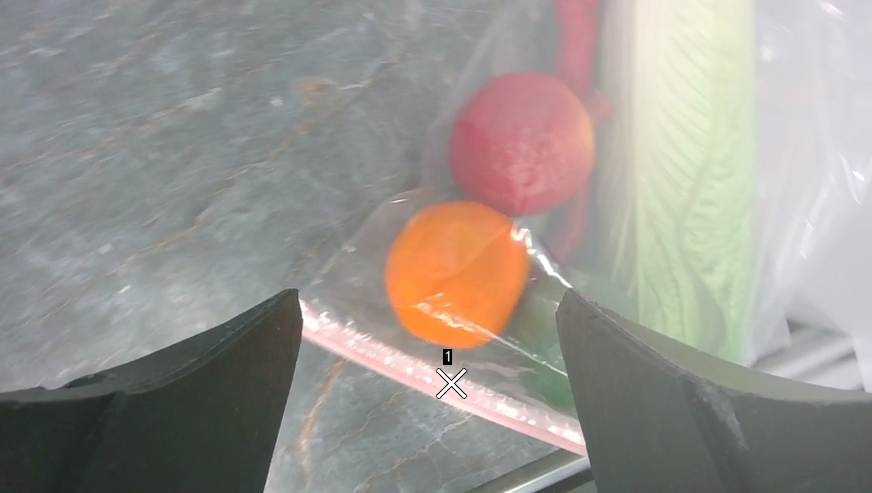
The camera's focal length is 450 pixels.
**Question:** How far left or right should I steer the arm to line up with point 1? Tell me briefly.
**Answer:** Best guess: 0.011 metres to the right.

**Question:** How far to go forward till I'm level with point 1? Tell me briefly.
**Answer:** Still 0.009 metres.

